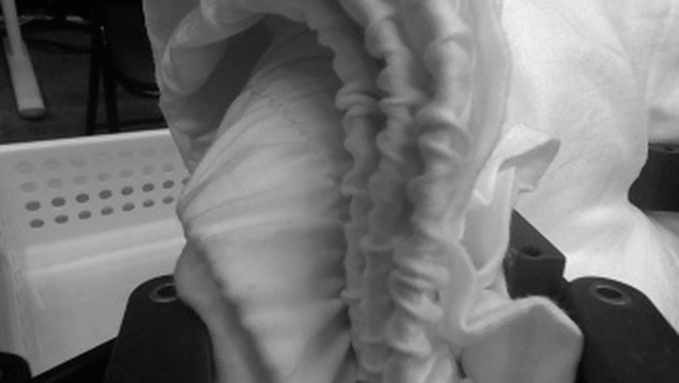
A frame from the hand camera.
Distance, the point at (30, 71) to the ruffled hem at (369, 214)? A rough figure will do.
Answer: The distance from the point at (30, 71) to the ruffled hem at (369, 214) is 1785 millimetres.
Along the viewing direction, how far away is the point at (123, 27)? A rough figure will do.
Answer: In camera coordinates, the point at (123, 27) has a depth of 952 millimetres.
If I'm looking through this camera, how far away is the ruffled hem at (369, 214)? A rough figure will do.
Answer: The ruffled hem at (369, 214) is at a depth of 70 millimetres.
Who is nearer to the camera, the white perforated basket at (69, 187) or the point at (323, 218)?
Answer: Comparing the white perforated basket at (69, 187) and the point at (323, 218), the smaller distance from the camera belongs to the point at (323, 218).
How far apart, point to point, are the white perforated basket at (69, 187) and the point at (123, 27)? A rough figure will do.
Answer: The distance of the white perforated basket at (69, 187) from the point at (123, 27) is about 797 millimetres.
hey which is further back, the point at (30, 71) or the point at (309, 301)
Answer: Between the point at (30, 71) and the point at (309, 301), the one lying at greater depth is the point at (30, 71).
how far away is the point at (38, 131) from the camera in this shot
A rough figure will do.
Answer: The distance between the camera and the point at (38, 131) comes out to 1330 millimetres.
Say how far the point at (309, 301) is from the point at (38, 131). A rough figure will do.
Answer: The real-world distance between the point at (309, 301) and the point at (38, 131) is approximately 1568 millimetres.
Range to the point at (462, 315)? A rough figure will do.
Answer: In this image, the depth of the point at (462, 315) is roughly 68 millimetres.
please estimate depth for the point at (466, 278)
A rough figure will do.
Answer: The distance from the camera to the point at (466, 278) is 68 millimetres.
